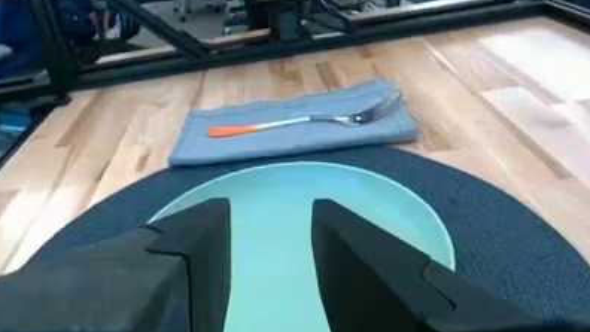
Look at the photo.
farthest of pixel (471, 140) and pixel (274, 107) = pixel (274, 107)
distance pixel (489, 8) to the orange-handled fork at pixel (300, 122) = 440 mm
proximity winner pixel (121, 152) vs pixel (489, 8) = pixel (121, 152)
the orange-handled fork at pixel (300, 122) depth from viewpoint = 510 mm
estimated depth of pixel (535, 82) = 537 mm
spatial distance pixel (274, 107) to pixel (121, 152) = 176 mm
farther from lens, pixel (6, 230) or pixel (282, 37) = pixel (282, 37)
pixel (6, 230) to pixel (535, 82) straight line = 538 mm
